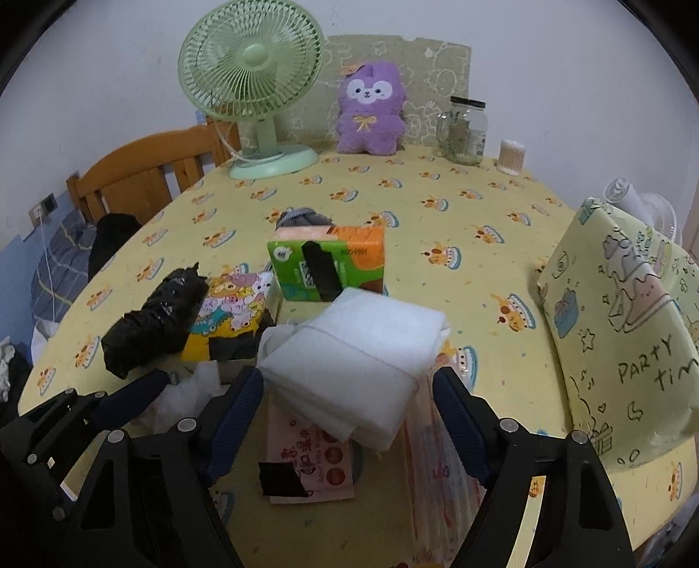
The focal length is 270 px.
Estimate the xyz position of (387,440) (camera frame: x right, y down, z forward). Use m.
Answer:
(0.016, 0.056, 0.096)

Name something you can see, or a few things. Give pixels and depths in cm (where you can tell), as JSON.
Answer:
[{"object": "clear plastic sleeve", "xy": [430, 472]}, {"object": "pink printed packet", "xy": [313, 459], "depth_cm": 11.0}]

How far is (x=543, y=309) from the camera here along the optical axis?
0.180m

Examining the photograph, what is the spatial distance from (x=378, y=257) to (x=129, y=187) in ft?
3.212

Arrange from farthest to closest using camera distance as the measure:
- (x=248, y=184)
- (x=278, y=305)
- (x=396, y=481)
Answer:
(x=248, y=184)
(x=278, y=305)
(x=396, y=481)

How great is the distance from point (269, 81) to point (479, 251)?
1.158 feet

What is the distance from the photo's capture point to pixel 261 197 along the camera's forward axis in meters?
0.340

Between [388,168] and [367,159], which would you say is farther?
[367,159]

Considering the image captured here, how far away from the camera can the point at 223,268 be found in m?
0.228

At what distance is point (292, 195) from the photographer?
338mm

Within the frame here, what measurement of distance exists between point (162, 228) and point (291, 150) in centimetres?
28.9

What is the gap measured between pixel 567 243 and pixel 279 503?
23.4 centimetres

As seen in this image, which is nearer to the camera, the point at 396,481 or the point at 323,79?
the point at 396,481

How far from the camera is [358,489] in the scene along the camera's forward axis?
104 millimetres

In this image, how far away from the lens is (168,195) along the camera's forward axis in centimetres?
68.5

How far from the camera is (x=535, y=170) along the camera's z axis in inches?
19.96

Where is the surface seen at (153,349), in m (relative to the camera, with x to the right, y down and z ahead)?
(-0.133, 0.034, 0.148)

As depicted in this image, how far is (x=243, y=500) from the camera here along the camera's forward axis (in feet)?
0.319
